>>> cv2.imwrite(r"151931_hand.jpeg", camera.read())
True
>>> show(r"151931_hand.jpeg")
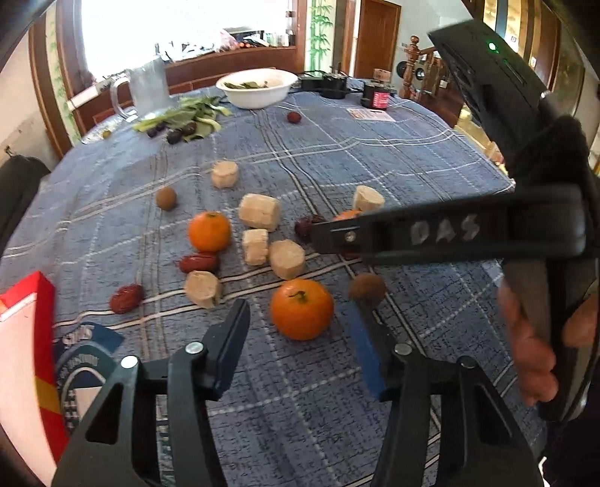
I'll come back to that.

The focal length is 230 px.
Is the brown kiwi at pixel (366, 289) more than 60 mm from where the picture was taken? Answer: yes
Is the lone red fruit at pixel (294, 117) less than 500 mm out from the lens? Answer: yes
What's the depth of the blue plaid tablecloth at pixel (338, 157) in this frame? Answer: roughly 259 mm
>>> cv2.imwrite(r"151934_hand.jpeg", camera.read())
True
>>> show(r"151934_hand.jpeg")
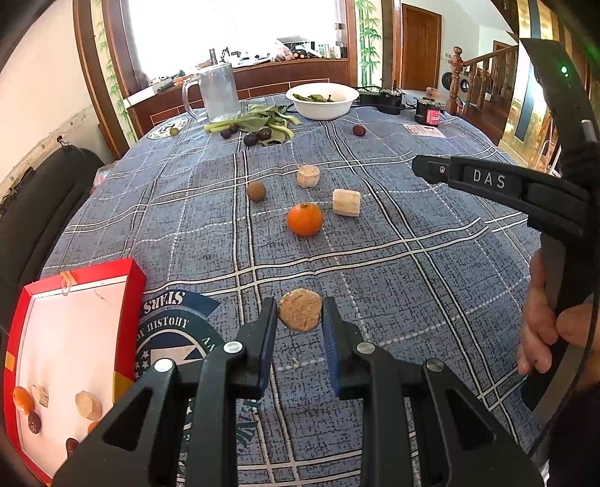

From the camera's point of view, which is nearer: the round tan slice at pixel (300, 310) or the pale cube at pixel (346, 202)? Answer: the round tan slice
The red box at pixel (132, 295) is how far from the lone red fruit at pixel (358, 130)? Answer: roughly 398 mm
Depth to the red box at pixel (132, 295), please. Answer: roughly 165 mm
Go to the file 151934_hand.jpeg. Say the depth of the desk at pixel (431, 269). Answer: roughly 179 mm
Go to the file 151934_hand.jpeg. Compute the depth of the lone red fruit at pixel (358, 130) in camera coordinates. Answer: roughly 352 mm
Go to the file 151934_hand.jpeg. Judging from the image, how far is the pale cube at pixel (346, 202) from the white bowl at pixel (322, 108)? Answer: roughly 270 mm
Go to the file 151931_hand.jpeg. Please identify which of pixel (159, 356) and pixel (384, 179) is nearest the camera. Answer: pixel (159, 356)
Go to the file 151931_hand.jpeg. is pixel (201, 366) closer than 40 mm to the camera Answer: no
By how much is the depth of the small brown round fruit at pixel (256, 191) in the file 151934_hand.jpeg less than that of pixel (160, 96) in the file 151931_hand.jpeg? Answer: 76 mm
